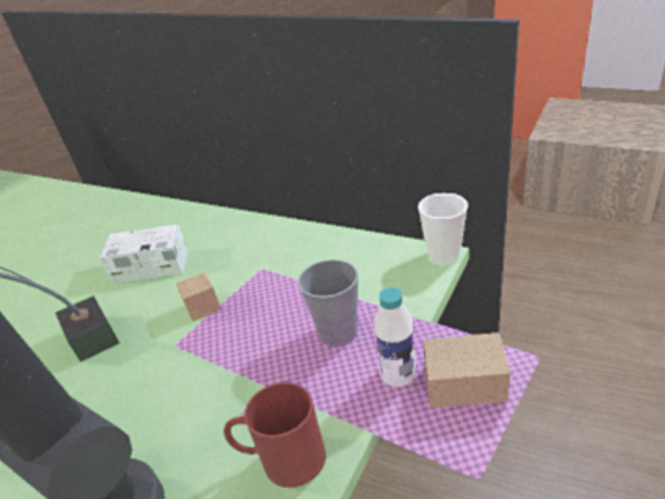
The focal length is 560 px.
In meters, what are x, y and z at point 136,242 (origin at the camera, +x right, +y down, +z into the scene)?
(-0.361, -0.011, 1.078)

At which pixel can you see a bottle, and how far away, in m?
(395, 340), 0.725 m

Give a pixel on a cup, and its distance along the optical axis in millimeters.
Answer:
(331,309), 803 millimeters

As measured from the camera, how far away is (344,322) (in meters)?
0.83

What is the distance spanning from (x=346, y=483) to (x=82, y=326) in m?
0.50

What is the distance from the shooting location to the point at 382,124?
126.6 centimetres

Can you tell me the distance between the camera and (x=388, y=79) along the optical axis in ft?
3.93

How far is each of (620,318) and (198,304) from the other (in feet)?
4.47

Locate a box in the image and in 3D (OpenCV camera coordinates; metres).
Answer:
(466, 370), at (0.176, 0.158, 0.708)

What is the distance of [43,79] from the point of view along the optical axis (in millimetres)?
1709

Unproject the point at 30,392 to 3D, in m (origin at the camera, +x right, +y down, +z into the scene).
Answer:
(-0.271, 0.130, 0.521)

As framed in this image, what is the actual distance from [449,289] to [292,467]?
431 mm

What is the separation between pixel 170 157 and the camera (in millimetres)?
1653

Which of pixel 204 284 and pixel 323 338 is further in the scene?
pixel 204 284

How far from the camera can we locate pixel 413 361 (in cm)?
76.7

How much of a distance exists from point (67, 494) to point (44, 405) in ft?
0.33

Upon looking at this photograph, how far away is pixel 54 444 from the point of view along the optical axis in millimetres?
554

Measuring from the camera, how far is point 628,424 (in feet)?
4.53
